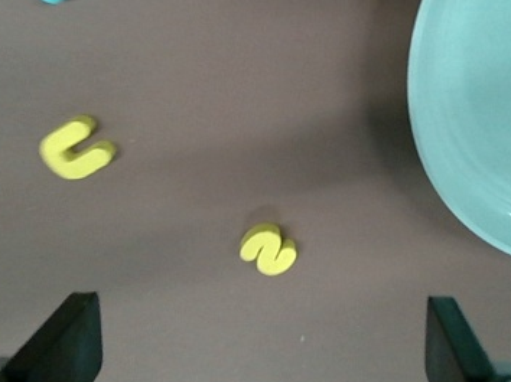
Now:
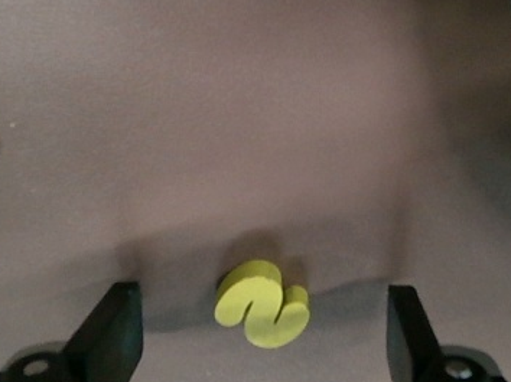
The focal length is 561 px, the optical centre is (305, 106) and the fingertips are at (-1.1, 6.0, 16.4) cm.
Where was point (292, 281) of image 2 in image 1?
[286, 235]
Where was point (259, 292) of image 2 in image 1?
[267, 241]
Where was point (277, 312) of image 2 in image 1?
[277, 253]
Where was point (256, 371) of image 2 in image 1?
[262, 290]
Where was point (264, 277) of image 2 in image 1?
[271, 232]
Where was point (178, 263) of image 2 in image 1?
[220, 222]
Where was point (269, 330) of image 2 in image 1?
[271, 264]
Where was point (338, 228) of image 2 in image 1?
[314, 203]
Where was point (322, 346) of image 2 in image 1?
[302, 275]
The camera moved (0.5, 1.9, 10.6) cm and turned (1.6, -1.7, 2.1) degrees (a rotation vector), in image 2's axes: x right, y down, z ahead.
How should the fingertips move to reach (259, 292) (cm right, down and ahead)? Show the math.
Same point in image 1: (267, 241)
Lens distortion: small
With the camera's turn undone = (267, 241) rotated by (-1.6, 1.7, -2.1) degrees = (289, 258)
Disparity in y = 258 − 292 = -34 px
Pixels from centre = 258 − 106 = 152 px
Depth = (focal length × move down − pixels from centre × move ahead) / disparity = (561 × 1.9 − 152 × 10.6) / (-34) = (1065.9 − 1611.2) / (-34) = -545.3 / (-34) = 16.0 cm
Right of the camera = (x − centre x) × depth / focal length = (259 − 305) × 16.0 / 561 = -1.3 cm
Down from the camera = (y − centre y) × depth / focal length = (292 − 106) × 16.0 / 561 = 5.3 cm
Offset = (right, down, depth) − fingertips = (-1.3, 5.3, 16.0) − (-1.1, 6.0, 16.4) = (-0.2, -0.7, -0.4) cm
Would closing now pinch that exact spot? yes
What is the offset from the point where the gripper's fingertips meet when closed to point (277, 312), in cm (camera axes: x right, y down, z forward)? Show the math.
Same point in image 1: (277, 253)
Lens distortion: small
With the camera's turn undone = (277, 253) rotated by (-1.6, 1.7, -2.1) degrees = (299, 270)
Disparity in y = 270 − 312 = -42 px
Pixels from centre = 270 − 106 = 164 px
Depth = (focal length × move down − pixels from centre × move ahead) / disparity = (561 × 1.9 − 164 × 10.6) / (-42) = (1065.9 − 1738.4) / (-42) = -672.5 / (-42) = 16.0 cm
Right of the camera = (x − centre x) × depth / focal length = (277 − 305) × 16.0 / 561 = -0.8 cm
Down from the camera = (y − centre y) × depth / focal length = (312 − 106) × 16.0 / 561 = 5.9 cm
Offset = (right, down, depth) − fingertips = (-0.8, 5.9, 16.0) − (-1.1, 6.0, 16.4) = (0.3, -0.1, -0.4) cm
Would closing now pinch that exact spot? yes
